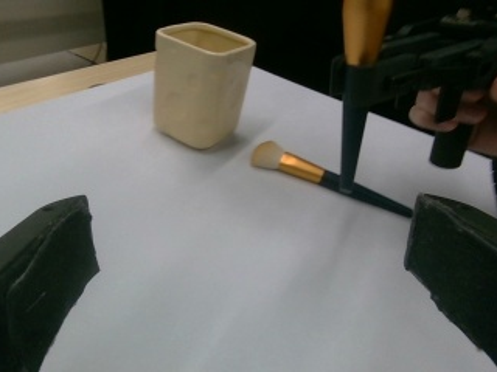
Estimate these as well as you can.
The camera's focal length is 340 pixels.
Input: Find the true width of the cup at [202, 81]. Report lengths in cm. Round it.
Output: Close to 10 centimetres.
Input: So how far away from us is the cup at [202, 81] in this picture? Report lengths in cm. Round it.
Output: I'd estimate 31 centimetres.
